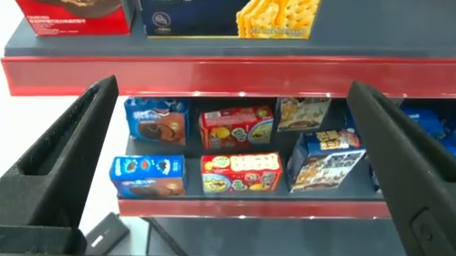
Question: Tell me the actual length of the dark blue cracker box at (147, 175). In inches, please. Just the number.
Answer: 4.6

